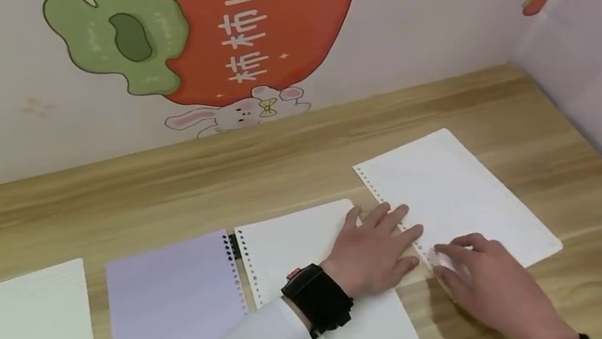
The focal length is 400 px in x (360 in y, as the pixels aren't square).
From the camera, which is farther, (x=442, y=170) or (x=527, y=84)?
(x=527, y=84)

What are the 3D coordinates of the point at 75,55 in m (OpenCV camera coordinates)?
(-0.248, -0.139, 0.423)

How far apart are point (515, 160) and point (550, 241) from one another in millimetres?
159

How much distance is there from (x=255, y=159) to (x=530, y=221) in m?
0.413

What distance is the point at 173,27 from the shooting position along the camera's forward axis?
444 mm

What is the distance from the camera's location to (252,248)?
57.6cm

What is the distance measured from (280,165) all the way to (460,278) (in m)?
0.311

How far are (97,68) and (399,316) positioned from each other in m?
0.500

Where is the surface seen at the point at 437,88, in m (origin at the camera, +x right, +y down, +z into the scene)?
(0.238, -0.158, 0.726)

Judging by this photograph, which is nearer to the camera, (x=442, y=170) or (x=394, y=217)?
(x=394, y=217)

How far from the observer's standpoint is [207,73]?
540mm

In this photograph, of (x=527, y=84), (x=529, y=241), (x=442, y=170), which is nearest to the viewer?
(x=529, y=241)

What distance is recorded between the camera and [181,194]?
2.031ft

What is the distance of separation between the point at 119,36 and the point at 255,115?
286mm

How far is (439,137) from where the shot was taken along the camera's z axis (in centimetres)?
68.1

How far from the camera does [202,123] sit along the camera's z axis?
26.28 inches

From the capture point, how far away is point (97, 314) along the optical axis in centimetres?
52.9

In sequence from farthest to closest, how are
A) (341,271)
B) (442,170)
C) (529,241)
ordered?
1. (442,170)
2. (529,241)
3. (341,271)

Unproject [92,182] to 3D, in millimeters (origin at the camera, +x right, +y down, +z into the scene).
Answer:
(-337, 24, 622)

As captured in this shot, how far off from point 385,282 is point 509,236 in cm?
21.3

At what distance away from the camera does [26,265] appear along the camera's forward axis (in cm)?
56.1

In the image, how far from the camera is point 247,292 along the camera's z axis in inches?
21.52
